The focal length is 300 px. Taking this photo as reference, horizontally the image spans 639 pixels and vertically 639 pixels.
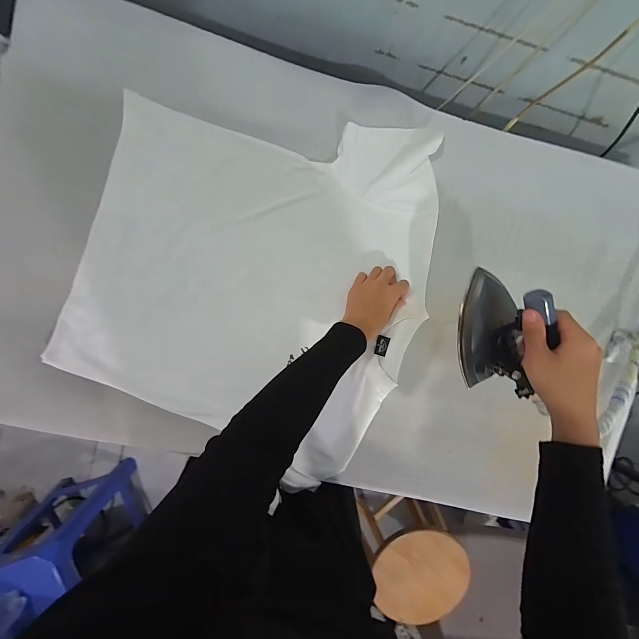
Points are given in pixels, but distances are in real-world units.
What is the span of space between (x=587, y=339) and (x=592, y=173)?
473mm

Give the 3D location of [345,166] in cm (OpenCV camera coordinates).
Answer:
(4.9, -28.7, 56.6)

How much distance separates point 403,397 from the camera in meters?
0.638

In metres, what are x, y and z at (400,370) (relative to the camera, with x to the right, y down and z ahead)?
(0.167, 0.106, 0.625)

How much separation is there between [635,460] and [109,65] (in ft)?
9.160

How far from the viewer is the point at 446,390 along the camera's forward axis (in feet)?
2.115

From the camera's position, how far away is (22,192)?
55.2 centimetres

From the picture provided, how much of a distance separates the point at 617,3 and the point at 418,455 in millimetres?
803

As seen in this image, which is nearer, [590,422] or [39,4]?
[590,422]

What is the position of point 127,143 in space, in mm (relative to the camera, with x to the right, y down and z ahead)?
(-332, -304, 522)

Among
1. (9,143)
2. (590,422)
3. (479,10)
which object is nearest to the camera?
(590,422)

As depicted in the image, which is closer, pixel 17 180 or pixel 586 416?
pixel 586 416

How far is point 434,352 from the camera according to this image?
62.9 cm

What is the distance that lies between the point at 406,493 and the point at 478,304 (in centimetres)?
44.6

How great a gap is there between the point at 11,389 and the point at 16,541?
119.4cm

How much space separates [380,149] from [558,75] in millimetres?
364

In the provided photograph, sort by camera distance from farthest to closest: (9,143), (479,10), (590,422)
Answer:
(9,143) > (479,10) > (590,422)

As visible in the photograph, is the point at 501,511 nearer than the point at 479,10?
No

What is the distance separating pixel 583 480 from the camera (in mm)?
348

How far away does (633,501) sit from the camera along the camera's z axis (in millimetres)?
1552

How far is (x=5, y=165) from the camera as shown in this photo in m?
0.544

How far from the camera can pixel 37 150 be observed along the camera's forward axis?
57.2 cm

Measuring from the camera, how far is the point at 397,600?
2.790ft
